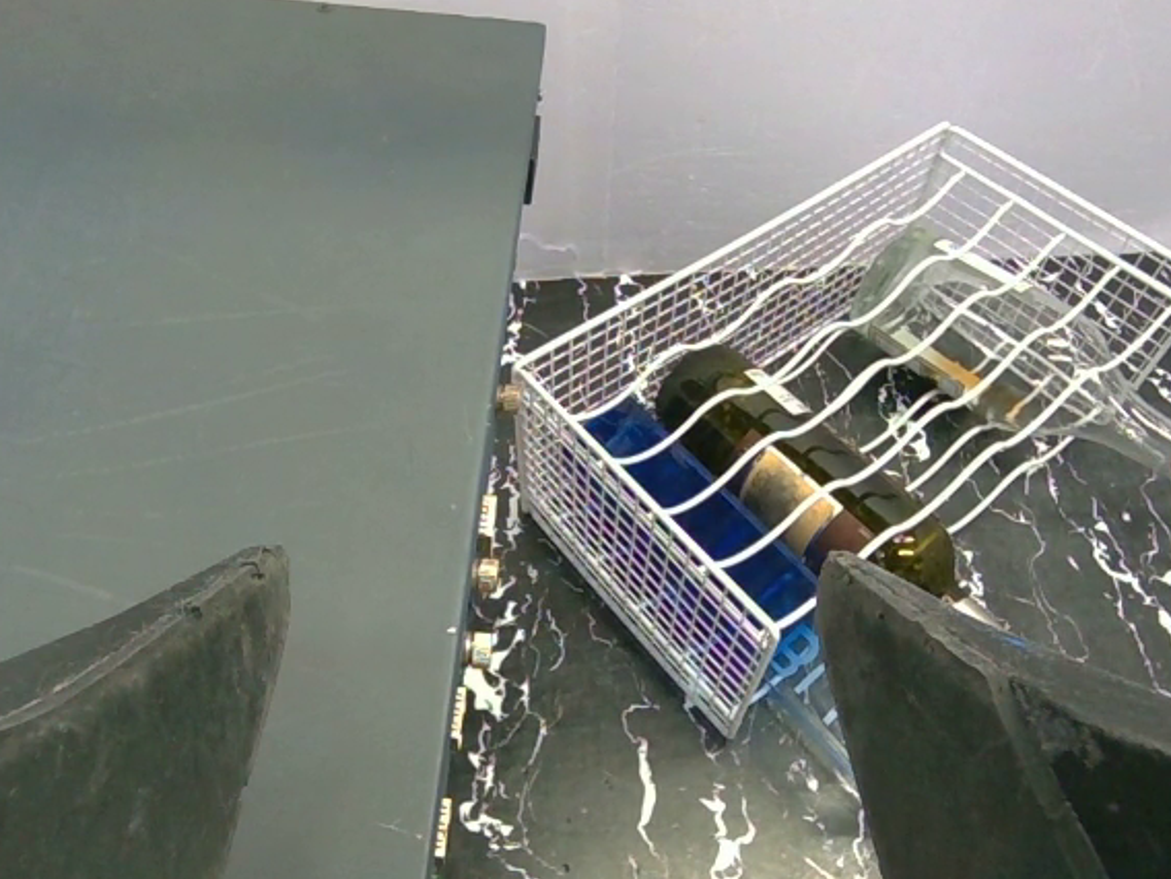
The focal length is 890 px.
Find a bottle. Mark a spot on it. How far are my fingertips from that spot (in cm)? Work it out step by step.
Where the fingertips would meet: at (549, 571), depth ≈ 14.9 cm
Bottle: at (1103, 415), depth ≈ 60.3 cm
Ahead = object depth − fingertip depth = 60.3 − 14.9 = 45.4 cm
Right of the fingertips ≈ 37.1 cm
Down from the fingertips ≈ -5.1 cm
Total distance = √(ahead² + right² + down²) = √(45.4² + 37.1² + (-5.1)²) = 58.9 cm
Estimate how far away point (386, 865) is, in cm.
19.4
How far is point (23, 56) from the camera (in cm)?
35.5
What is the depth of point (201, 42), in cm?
37.1
